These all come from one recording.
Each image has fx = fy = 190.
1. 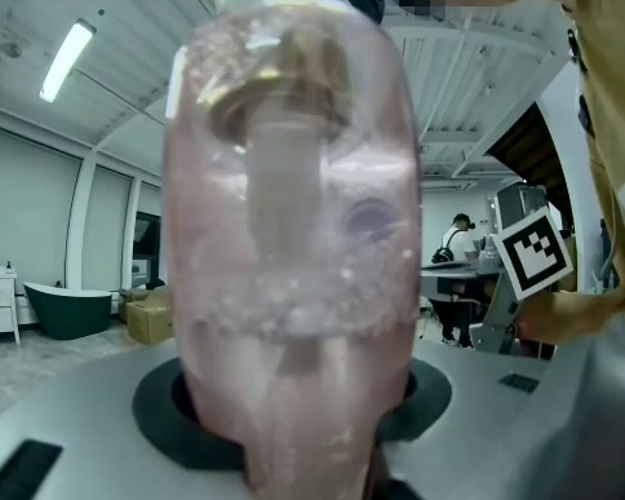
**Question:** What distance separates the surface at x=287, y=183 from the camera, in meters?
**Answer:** 0.07 metres

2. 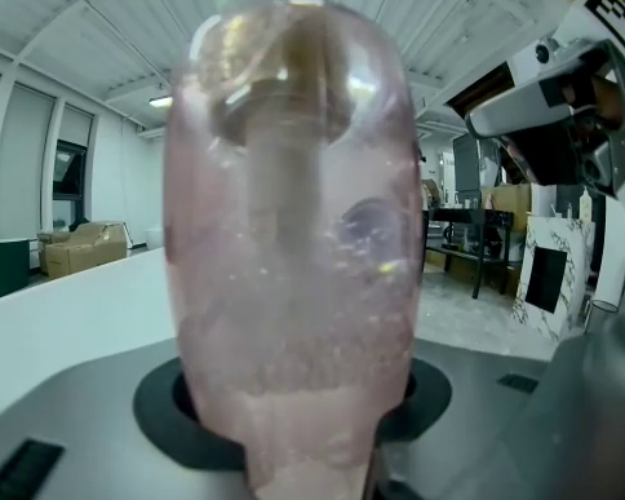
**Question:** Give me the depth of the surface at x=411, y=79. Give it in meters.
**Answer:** 2.11 metres

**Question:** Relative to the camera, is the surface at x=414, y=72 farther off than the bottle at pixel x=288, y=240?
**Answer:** yes

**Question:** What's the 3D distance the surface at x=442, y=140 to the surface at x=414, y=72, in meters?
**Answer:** 2.45 metres

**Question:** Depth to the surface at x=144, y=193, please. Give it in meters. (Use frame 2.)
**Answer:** 3.30 metres

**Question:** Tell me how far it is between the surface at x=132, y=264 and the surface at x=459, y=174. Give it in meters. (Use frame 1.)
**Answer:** 6.57 metres

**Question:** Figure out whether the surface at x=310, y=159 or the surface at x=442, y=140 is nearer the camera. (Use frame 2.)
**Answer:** the surface at x=310, y=159

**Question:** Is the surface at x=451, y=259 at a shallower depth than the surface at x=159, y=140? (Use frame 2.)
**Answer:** yes

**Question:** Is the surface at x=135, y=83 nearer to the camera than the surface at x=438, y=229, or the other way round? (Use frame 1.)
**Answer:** the surface at x=135, y=83

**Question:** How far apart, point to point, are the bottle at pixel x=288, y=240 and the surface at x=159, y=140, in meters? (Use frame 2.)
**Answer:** 5.18 metres

